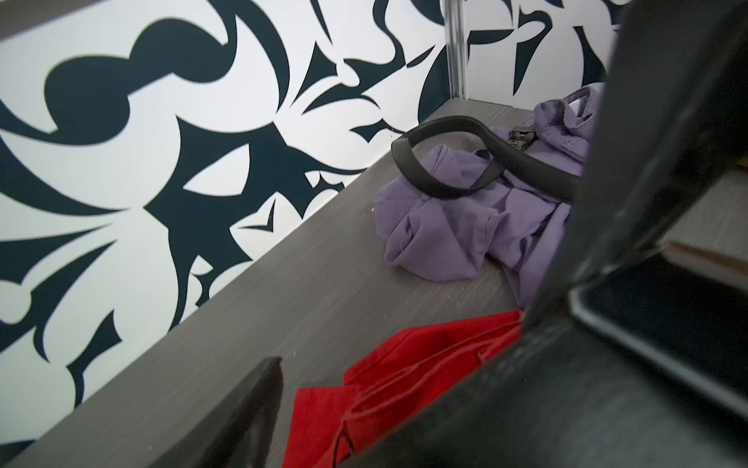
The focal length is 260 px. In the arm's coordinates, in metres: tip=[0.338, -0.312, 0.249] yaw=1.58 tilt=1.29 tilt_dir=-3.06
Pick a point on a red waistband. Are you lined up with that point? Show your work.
Red waistband: at (385, 389)
Spot straight below the gripper: (446, 464)
Error right in the picture ≈ 0.005 m, ignoring height (the point only appears left of the landing spot because of the viewpoint)
Error up in the picture ≈ -0.010 m, ignoring height (the point only appears above the landing spot because of the viewpoint)
Picture right, in the arm's axes = (cos(yaw), sin(yaw)) = (cos(1.58), sin(1.58)) = (-0.009, 1.000)
Picture up, in the arm's axes = (-sin(yaw), cos(yaw)) = (-1.000, -0.009)
Move = error right · picture right + error up · picture up = 0.005 · (-0.009, 1.000) + (-0.010) · (-1.000, -0.009) = (0.010, 0.005) m
Goal = tip + move = (0.338, -0.312) + (0.010, 0.005) = (0.348, -0.307) m
Distance to move = √(0.010² + 0.005²) = 0.011 m
Lined up (within 0.02 m)? 0.011 < 0.02, so yes
